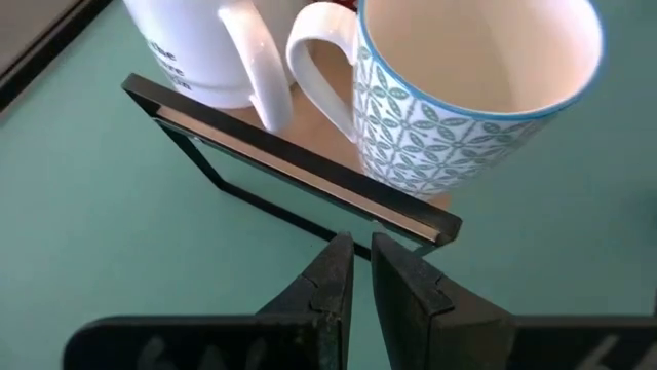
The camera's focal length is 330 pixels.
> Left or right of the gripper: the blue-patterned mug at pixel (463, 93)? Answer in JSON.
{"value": "right"}
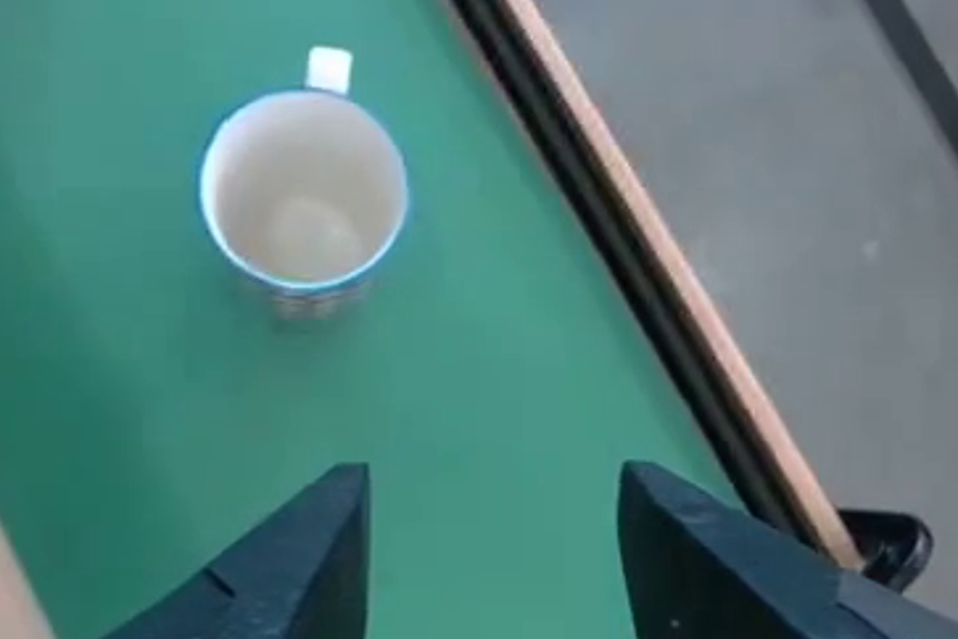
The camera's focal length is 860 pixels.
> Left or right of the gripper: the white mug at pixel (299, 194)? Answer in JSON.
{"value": "left"}
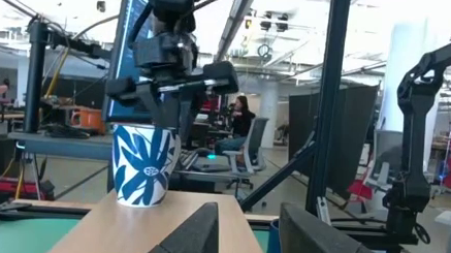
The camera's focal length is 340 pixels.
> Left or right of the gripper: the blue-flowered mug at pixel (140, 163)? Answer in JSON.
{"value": "left"}
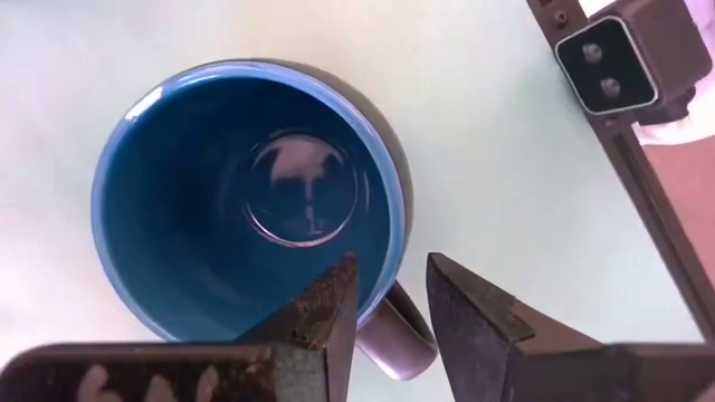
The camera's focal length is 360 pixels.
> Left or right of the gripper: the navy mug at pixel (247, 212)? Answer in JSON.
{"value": "left"}
